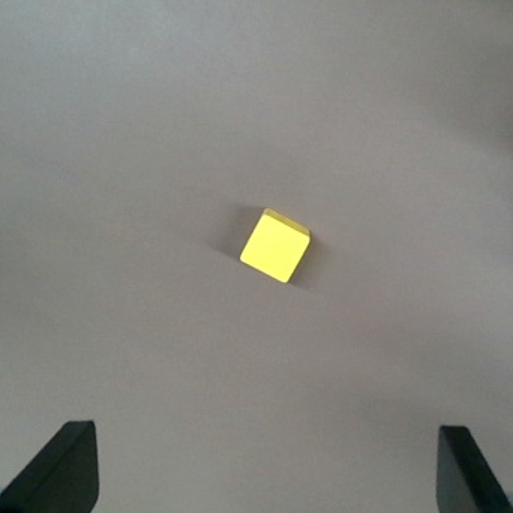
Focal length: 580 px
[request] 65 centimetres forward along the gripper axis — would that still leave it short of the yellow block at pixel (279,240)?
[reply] no
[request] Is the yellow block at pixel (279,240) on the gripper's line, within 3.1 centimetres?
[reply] yes
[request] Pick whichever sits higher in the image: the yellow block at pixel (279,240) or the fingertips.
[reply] the yellow block at pixel (279,240)
